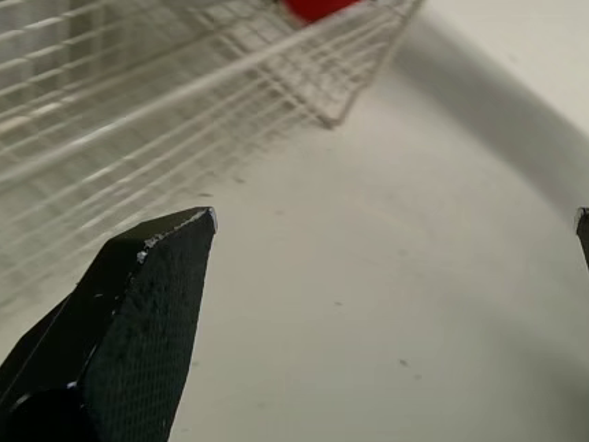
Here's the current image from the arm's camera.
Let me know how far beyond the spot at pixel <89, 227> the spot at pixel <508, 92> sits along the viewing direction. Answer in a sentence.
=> That's about 5.6 in.
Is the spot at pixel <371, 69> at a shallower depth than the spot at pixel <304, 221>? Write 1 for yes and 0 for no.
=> 0
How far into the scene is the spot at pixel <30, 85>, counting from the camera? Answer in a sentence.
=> I'd estimate 9.3 in.
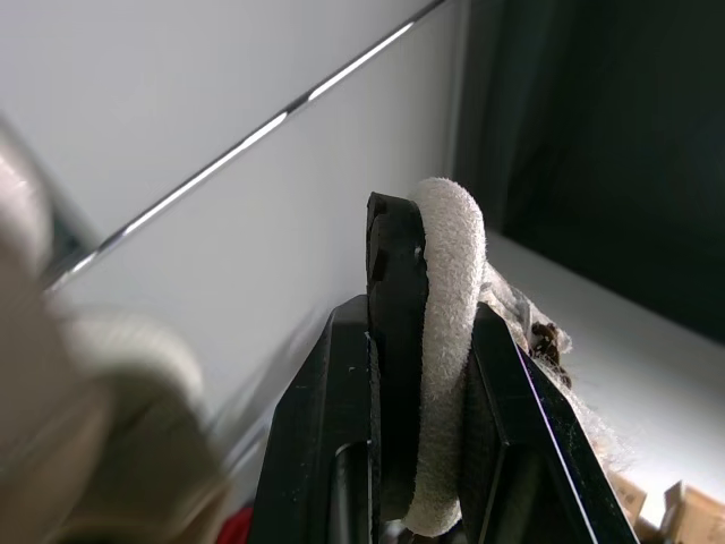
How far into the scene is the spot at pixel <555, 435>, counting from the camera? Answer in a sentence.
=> I'd estimate 2.4 in.
